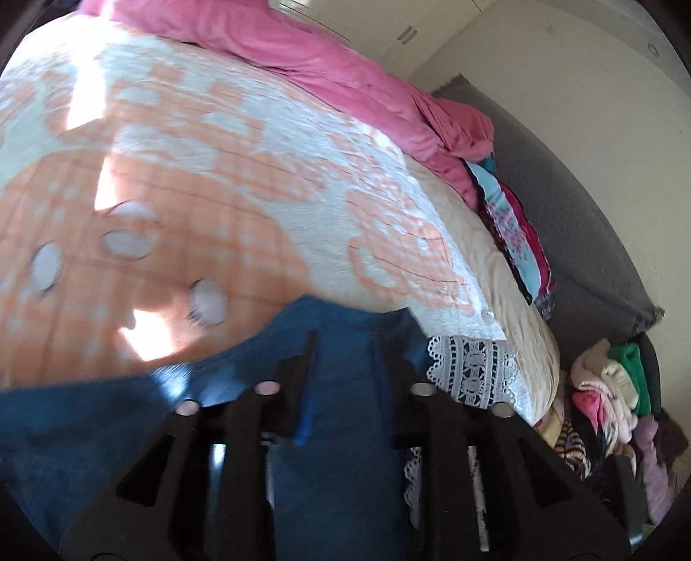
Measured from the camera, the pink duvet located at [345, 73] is 57.5 cm away.
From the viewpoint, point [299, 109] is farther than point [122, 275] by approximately 30.9 cm.
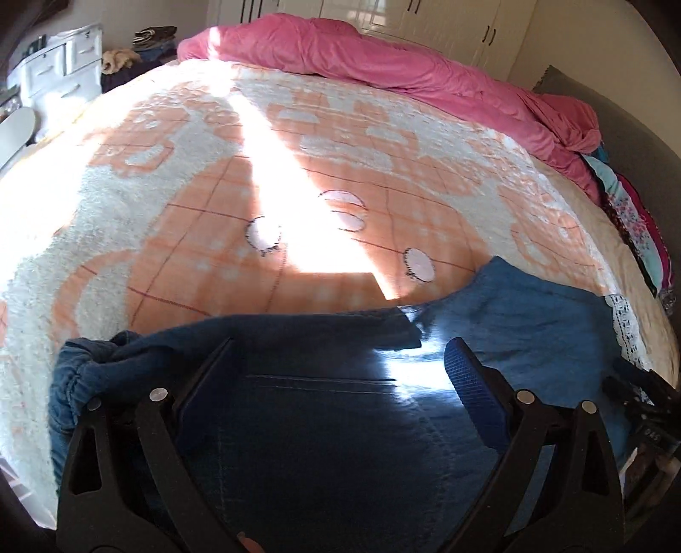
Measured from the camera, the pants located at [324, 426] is 10.1 cm away.
